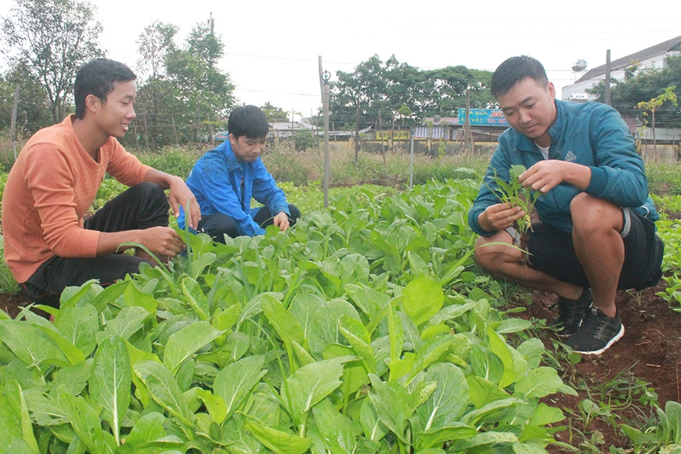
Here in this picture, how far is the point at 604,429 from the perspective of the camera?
166cm

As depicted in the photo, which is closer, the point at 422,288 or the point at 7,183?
the point at 422,288

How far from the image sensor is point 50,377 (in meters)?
1.23

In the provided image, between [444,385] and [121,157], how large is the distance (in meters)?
2.47

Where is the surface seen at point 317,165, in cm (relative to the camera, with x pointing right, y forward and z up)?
(-55, 1191, 146)

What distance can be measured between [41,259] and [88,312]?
148 cm

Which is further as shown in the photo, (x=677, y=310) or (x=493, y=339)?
(x=677, y=310)

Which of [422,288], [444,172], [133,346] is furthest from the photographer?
[444,172]

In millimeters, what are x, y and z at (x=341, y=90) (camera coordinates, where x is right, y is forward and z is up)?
(129, 44719, 12185)

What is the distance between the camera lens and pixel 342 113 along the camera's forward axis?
3822 centimetres

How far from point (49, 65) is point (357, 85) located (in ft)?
87.0

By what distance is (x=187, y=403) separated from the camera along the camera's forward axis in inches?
42.2

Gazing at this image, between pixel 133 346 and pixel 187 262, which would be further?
pixel 187 262

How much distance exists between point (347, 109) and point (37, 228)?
41705mm

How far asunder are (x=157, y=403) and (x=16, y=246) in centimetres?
190

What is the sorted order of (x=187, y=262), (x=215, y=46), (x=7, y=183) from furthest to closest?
(x=215, y=46), (x=7, y=183), (x=187, y=262)

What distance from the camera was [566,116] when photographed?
7.91 ft

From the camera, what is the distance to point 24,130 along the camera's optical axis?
20.1m

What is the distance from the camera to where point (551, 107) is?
7.75 ft

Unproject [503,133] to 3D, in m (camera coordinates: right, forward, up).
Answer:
(0.89, 2.73, 0.51)

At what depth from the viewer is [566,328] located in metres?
2.42

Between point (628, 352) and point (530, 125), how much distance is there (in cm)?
112

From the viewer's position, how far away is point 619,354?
2.23 m
